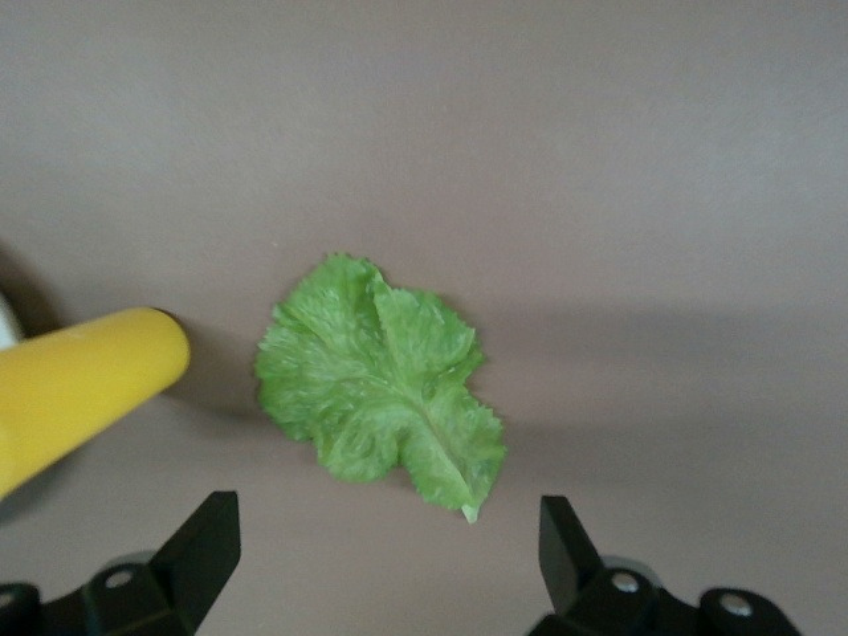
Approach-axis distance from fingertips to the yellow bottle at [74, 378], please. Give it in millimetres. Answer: 32mm or so.
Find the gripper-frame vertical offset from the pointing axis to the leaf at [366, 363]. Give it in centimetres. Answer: It's 2.3cm up.
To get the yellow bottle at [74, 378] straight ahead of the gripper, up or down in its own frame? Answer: It's up in the gripper's frame.
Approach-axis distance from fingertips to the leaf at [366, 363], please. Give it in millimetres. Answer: 118mm or so.
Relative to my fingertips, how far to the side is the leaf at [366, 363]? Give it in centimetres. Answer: Maybe 2.1cm left.
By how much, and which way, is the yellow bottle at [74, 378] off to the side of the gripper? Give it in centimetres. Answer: From here, 12.1cm left.
